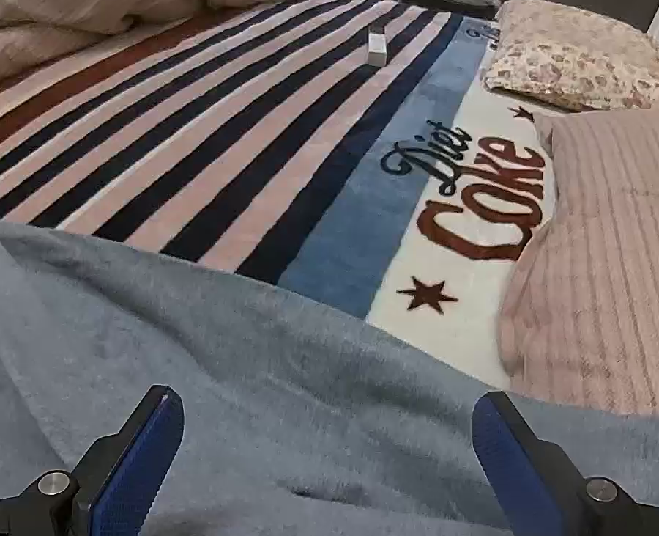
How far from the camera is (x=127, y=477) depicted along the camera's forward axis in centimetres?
7.7

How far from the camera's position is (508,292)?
0.313 metres

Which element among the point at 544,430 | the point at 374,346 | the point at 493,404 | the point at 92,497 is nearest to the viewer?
the point at 92,497

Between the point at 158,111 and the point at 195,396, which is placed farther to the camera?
the point at 158,111

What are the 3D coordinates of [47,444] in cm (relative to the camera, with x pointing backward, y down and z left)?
(-20.1, 9.7, 15.6)

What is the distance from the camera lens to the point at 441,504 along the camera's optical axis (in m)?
0.181

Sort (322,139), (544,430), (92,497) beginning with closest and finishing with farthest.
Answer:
(92,497) → (544,430) → (322,139)

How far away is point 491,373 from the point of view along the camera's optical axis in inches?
10.59

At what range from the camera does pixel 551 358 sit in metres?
0.236

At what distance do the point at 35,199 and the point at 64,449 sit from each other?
27.6 centimetres

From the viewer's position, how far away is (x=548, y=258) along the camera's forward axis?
1.019 ft

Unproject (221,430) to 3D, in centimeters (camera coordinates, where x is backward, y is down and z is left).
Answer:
(-21.7, 8.3, 5.5)

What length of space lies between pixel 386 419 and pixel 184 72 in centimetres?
56.1

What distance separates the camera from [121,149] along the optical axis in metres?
0.429

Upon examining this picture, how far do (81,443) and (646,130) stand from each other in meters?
0.540

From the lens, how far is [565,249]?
30.3 cm

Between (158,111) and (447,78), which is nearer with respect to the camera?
(158,111)

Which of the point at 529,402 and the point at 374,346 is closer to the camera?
the point at 529,402

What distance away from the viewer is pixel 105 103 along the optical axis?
50.2 centimetres

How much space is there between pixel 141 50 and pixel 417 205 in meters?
0.560

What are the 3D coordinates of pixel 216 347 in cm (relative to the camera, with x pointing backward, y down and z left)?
(-25.3, 4.6, 6.5)

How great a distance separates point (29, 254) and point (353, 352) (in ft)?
0.818

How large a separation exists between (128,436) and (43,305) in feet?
0.730
